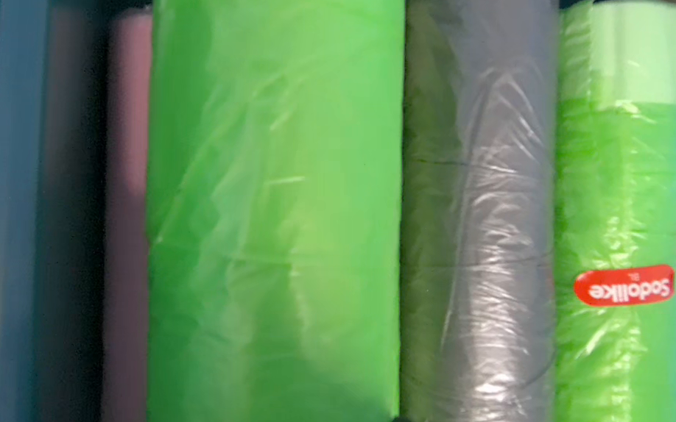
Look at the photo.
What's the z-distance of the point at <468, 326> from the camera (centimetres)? 13.6 cm
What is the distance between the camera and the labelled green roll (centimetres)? 14.8 cm
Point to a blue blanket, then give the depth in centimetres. I'd need a view that shows the blue blanket, and this one doesn't.
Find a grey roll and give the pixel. <479, 176>
